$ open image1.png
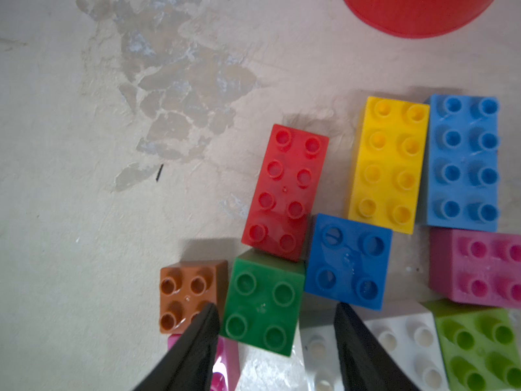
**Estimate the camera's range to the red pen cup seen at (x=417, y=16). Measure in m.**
0.118

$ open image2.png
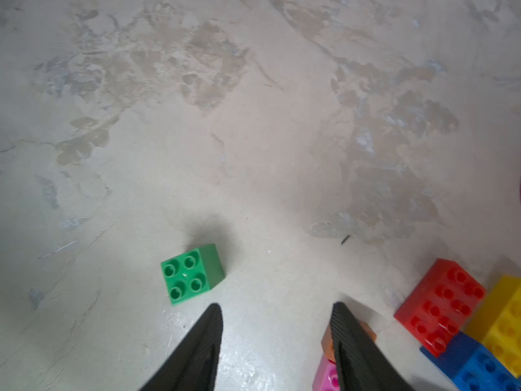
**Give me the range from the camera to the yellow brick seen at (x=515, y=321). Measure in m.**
0.156

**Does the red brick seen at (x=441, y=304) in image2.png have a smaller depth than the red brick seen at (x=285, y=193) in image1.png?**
no

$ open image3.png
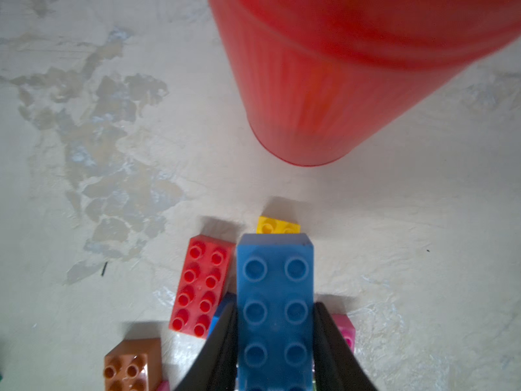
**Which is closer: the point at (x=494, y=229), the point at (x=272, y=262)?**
point at (x=272, y=262)

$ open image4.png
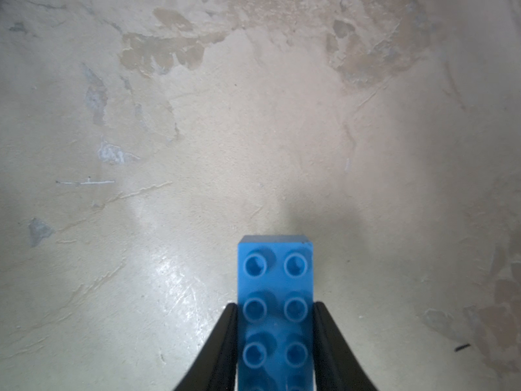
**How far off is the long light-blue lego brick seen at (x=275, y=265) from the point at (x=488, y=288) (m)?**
0.160

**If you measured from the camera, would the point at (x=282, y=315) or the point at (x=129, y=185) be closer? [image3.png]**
point at (x=282, y=315)

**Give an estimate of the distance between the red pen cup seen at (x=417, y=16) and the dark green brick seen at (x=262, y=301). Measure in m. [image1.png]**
0.165

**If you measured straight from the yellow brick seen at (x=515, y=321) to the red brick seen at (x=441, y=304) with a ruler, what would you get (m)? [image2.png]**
0.055

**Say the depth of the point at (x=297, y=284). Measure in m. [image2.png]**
0.200

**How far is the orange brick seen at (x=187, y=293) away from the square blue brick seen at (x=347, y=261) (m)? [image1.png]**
0.085

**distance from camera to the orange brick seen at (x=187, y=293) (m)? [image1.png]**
0.121

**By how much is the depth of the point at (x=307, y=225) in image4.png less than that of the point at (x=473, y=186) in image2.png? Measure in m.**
0.042

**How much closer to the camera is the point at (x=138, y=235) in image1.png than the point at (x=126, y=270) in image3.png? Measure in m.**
0.041

